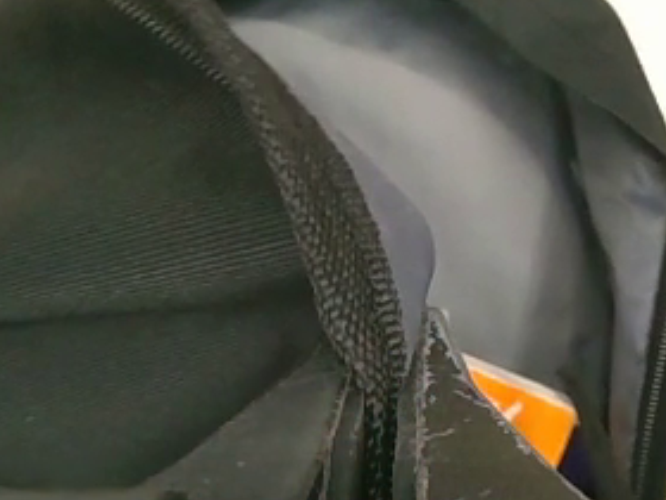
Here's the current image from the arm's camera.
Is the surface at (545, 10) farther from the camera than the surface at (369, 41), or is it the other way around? the surface at (369, 41)
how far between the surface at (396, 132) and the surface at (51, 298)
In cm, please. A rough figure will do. 18 centimeters
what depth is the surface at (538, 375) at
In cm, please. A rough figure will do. 35 centimeters
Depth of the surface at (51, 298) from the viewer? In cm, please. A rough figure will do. 21 centimeters
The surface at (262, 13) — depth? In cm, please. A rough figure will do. 36 centimeters
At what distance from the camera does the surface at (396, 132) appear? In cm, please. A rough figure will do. 36 centimeters
